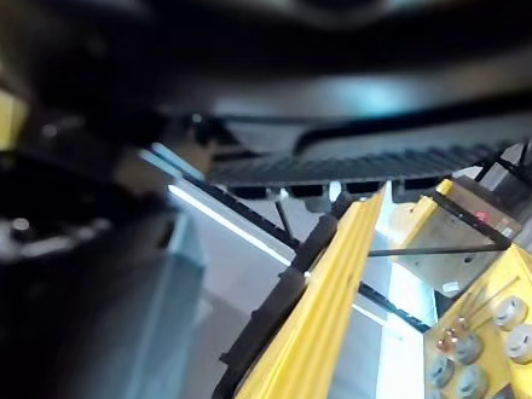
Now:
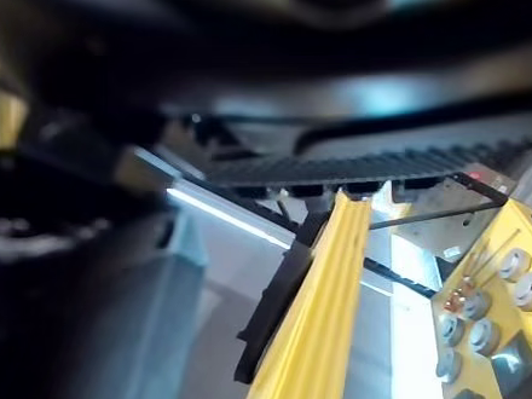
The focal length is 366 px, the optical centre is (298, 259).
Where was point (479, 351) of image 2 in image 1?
[466, 398]
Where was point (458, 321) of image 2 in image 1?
[449, 362]
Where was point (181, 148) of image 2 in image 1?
on the gripper
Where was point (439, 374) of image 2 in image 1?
out of view
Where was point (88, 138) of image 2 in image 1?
on the gripper
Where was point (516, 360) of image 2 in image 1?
out of view
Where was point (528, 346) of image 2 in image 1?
out of view
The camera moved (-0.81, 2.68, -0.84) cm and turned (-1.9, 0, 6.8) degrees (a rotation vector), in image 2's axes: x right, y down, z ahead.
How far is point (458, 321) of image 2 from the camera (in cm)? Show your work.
In image 1: (449, 362)
Lens distortion: small
Without the rotation = (449, 362) rotated by (1.9, 0, -6.8) degrees = (458, 331)
Shift in y = 331 - 321 = 10 px
Pixels from centre = 331 - 259 = 72 px
Depth = (focal length * move down - pixels from centre * move ahead) / shift = (366 * 2.68 - 72 * (-0.84)) / 10 = (980.88 - (-60.48)) / 10 = 1041.36 / 10 = 104.1 cm
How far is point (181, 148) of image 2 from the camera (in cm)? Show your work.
In image 1: it moves with the camera, so can't triangulate
Depth ≈ 5.7 cm
